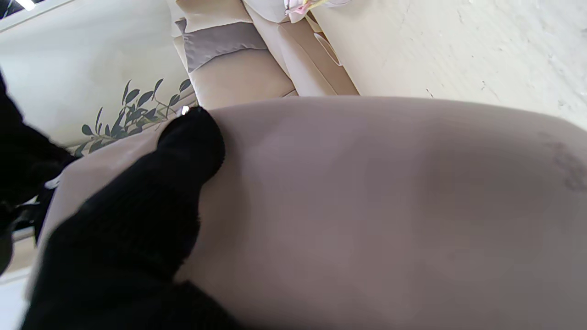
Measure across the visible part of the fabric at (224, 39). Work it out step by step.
Actual size ≈ 18.8 cm
Edge pixels: (185, 52), (256, 30)
Size in the image = sqrt((256 - 185)^2 + (52 - 30)^2) = 74 px
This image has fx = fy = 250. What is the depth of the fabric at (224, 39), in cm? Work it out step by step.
Depth = focal length * actual size / size in the image = 250 * 18.8 / 74 = 63.5 cm
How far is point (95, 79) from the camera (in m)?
0.62
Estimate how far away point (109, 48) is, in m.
0.64
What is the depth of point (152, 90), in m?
0.61
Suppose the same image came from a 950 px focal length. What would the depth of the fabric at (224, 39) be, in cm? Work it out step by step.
Depth = focal length * actual size / size in the image = 950 * 18.8 / 74 = 241.4 cm
